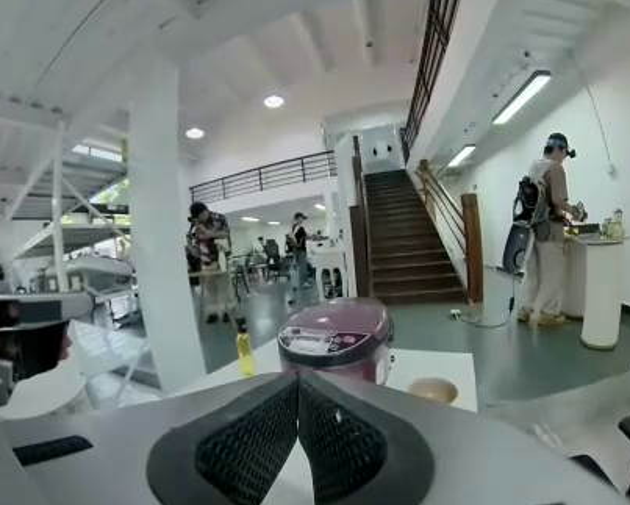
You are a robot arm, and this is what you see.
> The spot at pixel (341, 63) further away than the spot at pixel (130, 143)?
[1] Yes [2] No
[1] Yes
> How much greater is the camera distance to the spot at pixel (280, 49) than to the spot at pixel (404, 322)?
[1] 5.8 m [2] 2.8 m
[2] 2.8 m
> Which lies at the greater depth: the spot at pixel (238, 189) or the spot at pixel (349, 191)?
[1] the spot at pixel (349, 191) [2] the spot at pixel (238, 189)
[2] the spot at pixel (238, 189)
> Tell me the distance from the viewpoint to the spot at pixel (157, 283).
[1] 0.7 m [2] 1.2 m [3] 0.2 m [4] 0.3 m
[2] 1.2 m
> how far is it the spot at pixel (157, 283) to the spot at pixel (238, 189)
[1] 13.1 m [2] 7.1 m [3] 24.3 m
[2] 7.1 m
